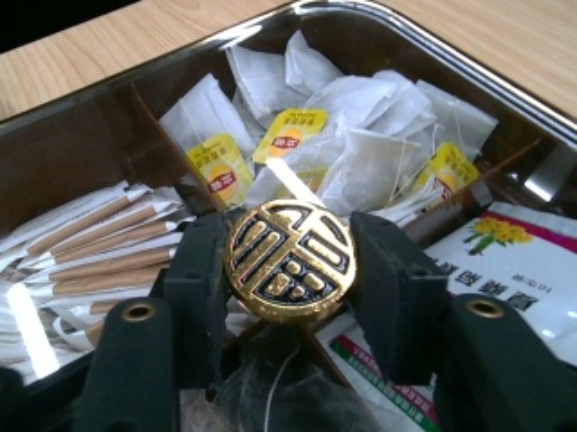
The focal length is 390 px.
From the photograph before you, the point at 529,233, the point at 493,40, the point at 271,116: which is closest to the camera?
the point at 529,233

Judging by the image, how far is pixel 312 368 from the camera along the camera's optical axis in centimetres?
11.2

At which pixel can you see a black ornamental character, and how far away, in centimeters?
(289, 261), 9.1 centimeters

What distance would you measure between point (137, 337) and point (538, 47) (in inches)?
12.80

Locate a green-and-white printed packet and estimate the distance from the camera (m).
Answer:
(523, 258), 0.144 m

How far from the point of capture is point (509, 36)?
0.950 feet

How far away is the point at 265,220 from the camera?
9.7 centimetres

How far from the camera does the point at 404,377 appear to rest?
0.078 meters

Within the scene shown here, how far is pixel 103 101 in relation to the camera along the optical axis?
0.168m

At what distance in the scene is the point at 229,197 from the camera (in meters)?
0.168

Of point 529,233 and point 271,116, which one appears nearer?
point 529,233

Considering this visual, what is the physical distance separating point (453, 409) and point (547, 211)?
5.19 inches

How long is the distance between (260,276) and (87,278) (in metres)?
0.078

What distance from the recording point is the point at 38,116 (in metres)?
0.156

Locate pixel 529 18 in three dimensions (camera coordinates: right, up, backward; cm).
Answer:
(17.6, 14.5, -30.2)

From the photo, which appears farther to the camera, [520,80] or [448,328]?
[520,80]

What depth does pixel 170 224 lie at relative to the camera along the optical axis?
0.497 feet

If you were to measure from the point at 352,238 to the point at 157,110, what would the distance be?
0.133 meters

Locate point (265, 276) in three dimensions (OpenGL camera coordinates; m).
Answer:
(-0.005, -0.014, -0.089)
